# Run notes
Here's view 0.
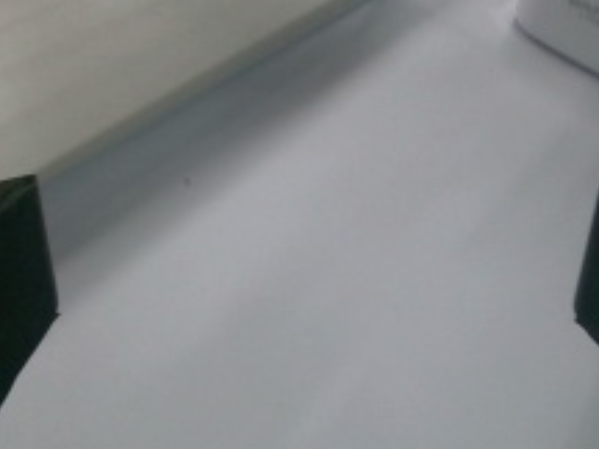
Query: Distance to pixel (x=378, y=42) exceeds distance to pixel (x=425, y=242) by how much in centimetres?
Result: The depth gap between pixel (x=425, y=242) and the farther pixel (x=378, y=42) is 9.2 centimeters.
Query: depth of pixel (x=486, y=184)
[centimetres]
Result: The camera's distance to pixel (x=486, y=184) comes out to 30.4 centimeters.
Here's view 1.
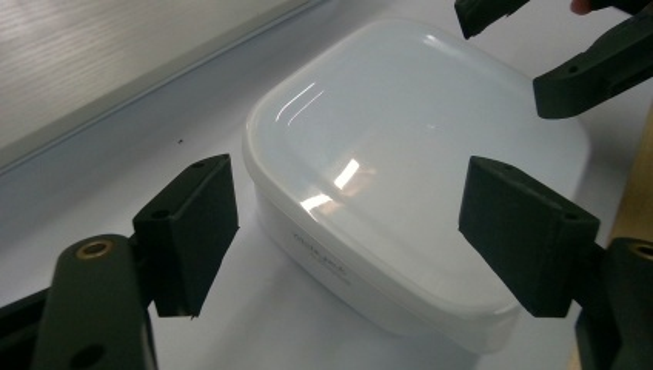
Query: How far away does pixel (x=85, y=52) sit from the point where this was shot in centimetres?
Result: In this image, the depth of pixel (x=85, y=52) is roughly 19.5 centimeters.
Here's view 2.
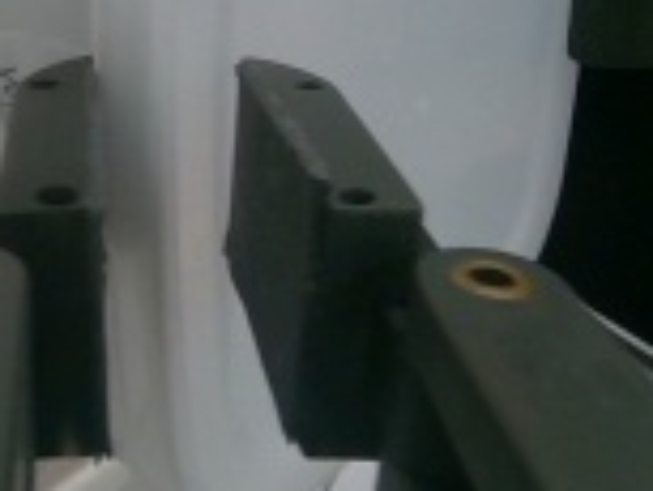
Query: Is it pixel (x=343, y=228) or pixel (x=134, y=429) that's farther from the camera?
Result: Of the two, pixel (x=343, y=228) and pixel (x=134, y=429), the farther is pixel (x=134, y=429).
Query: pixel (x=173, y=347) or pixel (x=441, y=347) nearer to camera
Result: Between pixel (x=441, y=347) and pixel (x=173, y=347), the nearer to the camera turns out to be pixel (x=441, y=347).
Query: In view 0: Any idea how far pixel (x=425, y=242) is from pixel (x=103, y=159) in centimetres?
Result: Pixel (x=425, y=242) and pixel (x=103, y=159) sit about 15.6 centimeters from each other.
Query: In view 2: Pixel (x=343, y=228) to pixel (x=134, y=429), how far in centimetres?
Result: Pixel (x=343, y=228) and pixel (x=134, y=429) sit about 7.2 centimeters from each other.
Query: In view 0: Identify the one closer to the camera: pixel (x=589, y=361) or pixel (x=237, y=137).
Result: Between pixel (x=589, y=361) and pixel (x=237, y=137), the one that comes first in depth is pixel (x=589, y=361).
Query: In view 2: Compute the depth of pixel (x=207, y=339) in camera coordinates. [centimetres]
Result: Pixel (x=207, y=339) lies at roughly 13.7 centimeters from the camera.
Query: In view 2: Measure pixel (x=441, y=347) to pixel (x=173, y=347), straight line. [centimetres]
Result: The estimated distance from pixel (x=173, y=347) to pixel (x=441, y=347) is 6.5 centimeters.
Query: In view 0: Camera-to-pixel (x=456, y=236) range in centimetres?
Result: Looking through the camera, pixel (x=456, y=236) is about 28.0 centimeters away.
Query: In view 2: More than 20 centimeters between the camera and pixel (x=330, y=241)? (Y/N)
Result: N
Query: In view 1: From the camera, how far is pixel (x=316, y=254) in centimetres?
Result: Pixel (x=316, y=254) is at a depth of 15.5 centimeters.
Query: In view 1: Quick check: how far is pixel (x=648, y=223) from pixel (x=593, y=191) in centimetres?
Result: The direct distance between pixel (x=648, y=223) and pixel (x=593, y=191) works out to 3.6 centimeters.
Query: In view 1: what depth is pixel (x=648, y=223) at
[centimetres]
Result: The depth of pixel (x=648, y=223) is 20.9 centimeters.
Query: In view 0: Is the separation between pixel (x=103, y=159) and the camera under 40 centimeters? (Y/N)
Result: Y
